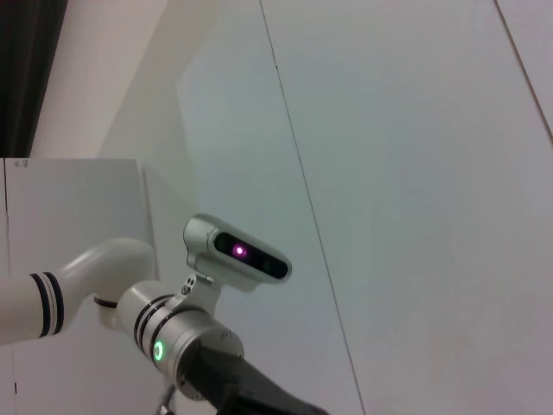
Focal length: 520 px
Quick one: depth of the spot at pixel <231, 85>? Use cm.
101.4 cm

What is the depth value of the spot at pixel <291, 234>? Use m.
0.841 m

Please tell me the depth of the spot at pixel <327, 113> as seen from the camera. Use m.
0.748 m

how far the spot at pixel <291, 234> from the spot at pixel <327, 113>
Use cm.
20.7 cm

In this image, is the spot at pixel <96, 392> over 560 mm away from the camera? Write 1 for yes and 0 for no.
1

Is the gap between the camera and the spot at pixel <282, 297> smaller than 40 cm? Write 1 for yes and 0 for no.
0

